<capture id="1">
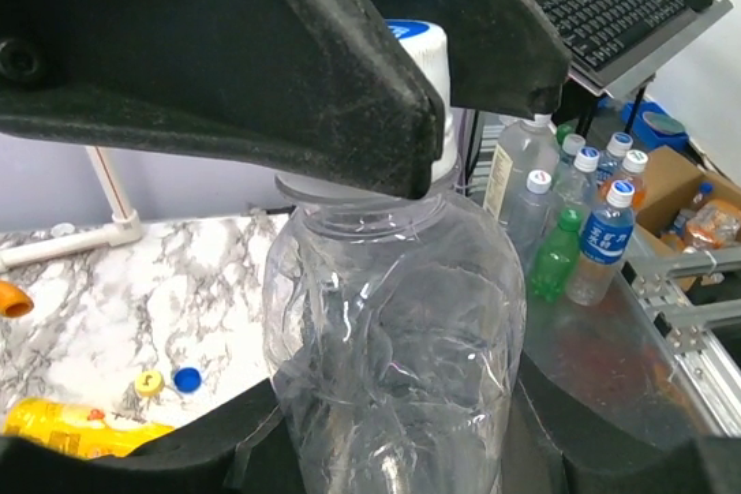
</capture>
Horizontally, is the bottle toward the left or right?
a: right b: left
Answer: a
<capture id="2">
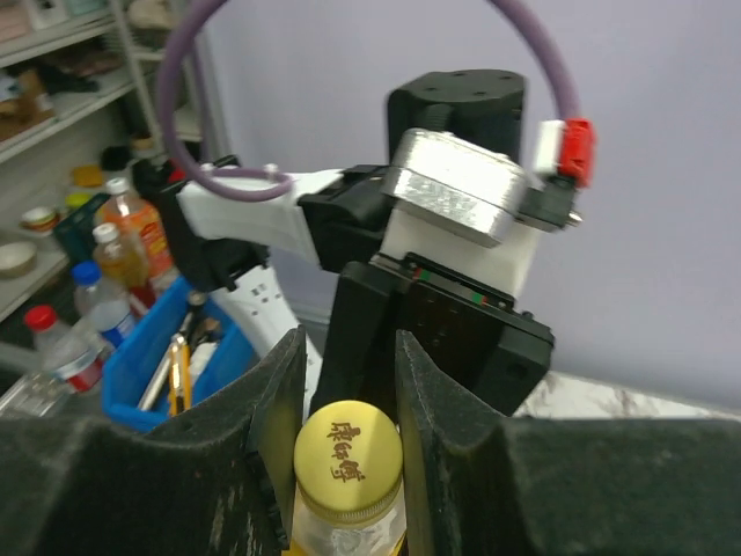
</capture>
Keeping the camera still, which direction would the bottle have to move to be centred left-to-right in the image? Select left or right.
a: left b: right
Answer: b
